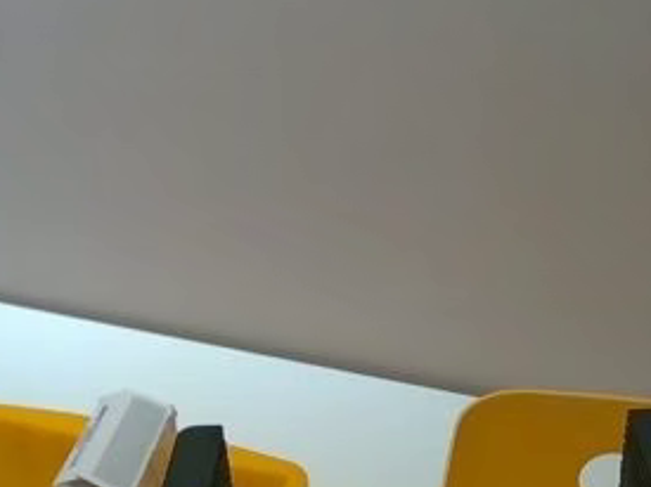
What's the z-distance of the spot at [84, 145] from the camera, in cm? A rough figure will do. 60cm.
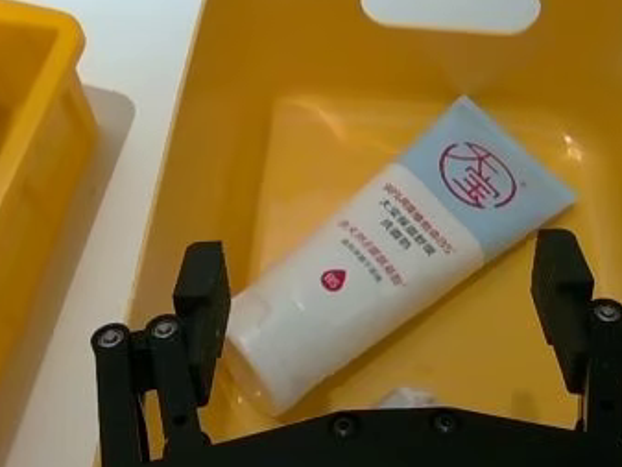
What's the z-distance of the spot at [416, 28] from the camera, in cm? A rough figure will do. 33cm.
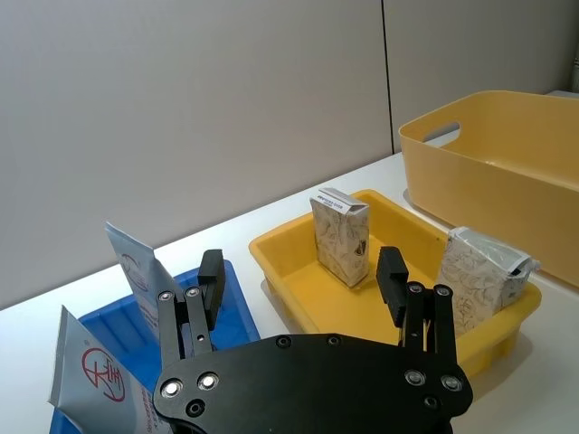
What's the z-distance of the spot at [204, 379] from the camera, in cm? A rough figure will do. 11cm.
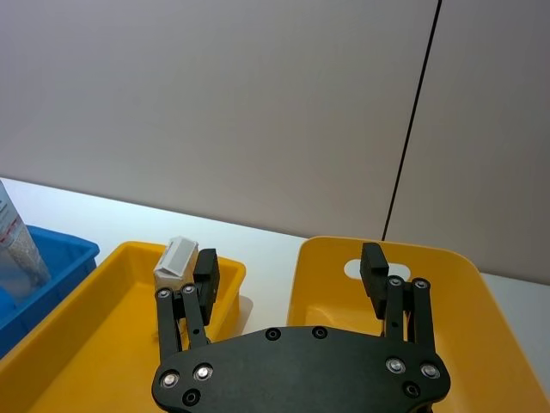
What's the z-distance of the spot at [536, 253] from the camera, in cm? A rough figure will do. 52cm.
